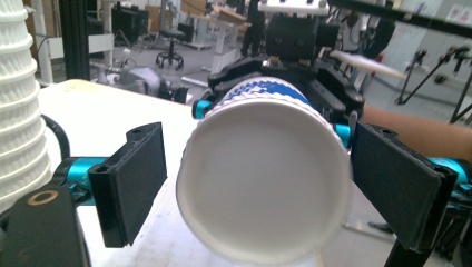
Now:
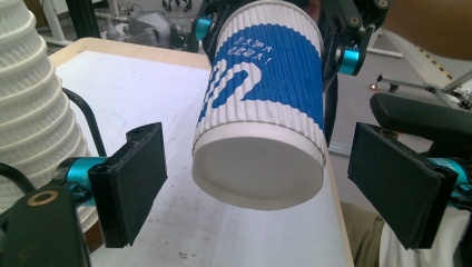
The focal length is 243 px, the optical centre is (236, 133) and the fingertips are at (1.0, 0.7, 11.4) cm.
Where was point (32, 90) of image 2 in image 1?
[9, 107]
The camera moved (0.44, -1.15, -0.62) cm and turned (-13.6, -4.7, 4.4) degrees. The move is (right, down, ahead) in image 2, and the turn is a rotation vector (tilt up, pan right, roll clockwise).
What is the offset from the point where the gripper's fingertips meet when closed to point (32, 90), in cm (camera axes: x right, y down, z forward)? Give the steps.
In image 1: (9, 107)
Lens distortion: small
Without the rotation = (9, 107) rotated by (13.6, 4.7, -4.4) degrees = (31, 67)
Shift in y = 67 - 90 = -23 px
Pixels from centre = 67 - 133 = -66 px
Depth = (focal length * move down - pixels from centre * move ahead) / shift = (243 * (-1.15) - (-66) * (-0.62)) / (-23) = (-279.45 - 40.92) / (-23) = -320.37 / (-23) = 13.9 cm
Right of the camera = (x - centre x) * depth / focal length = (32 - 236) * 13.9 / 243 = -11.7 cm
Down from the camera = (y - centre y) * depth / focal length = (90 - 133) * 13.9 / 243 = -2.5 cm
From the fingertips = (right, down, depth) - fingertips = (-11.7, -2.5, 13.9) - (1.0, 0.7, 11.4) = (-12.7, -3.2, 2.5) cm
Would closing now pinch that exact spot? no
